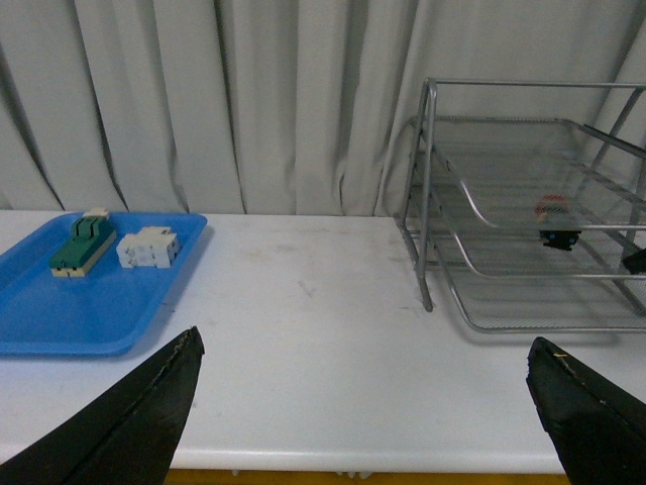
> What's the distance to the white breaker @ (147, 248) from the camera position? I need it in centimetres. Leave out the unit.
57.9
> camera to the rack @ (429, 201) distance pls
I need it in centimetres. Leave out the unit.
53.1
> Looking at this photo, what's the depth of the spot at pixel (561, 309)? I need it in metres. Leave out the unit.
0.529
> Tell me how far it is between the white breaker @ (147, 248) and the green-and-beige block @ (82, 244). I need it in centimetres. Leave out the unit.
10.9
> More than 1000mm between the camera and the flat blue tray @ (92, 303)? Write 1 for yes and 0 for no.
0
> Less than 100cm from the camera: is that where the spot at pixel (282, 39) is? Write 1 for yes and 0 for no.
1
